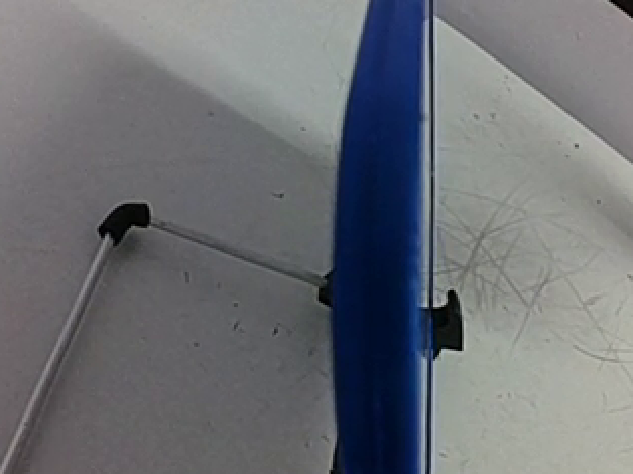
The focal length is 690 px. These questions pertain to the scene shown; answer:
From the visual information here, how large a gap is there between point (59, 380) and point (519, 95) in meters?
0.524

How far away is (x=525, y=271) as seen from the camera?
16.75 inches

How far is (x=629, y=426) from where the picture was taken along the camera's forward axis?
363 mm

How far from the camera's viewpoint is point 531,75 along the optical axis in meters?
0.702

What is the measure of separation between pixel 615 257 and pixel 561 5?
11.89 inches

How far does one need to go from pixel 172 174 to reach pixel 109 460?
0.157 metres

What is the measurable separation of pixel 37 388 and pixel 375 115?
0.714 feet

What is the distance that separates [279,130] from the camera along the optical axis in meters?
0.409

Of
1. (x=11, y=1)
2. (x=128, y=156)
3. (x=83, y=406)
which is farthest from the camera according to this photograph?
(x=11, y=1)

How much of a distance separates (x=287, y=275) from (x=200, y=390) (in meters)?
0.082

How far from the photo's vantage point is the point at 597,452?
0.335 meters

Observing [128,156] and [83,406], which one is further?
[128,156]

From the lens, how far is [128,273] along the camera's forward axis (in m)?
0.287

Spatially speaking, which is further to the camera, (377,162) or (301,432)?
(301,432)

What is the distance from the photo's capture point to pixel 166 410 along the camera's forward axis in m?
0.251

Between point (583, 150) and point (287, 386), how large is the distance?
0.450 m

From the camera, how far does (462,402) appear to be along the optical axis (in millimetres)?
321

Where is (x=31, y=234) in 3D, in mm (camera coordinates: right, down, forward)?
(-121, 0, 275)

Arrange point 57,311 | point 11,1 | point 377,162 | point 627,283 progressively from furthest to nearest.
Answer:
point 627,283 → point 11,1 → point 57,311 → point 377,162

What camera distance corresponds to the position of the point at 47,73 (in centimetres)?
34.7

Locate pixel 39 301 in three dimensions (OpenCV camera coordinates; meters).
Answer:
(-0.109, 0.026, 0.256)

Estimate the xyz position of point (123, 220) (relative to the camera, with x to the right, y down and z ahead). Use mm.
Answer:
(-85, -6, 294)

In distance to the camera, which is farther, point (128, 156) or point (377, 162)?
point (128, 156)
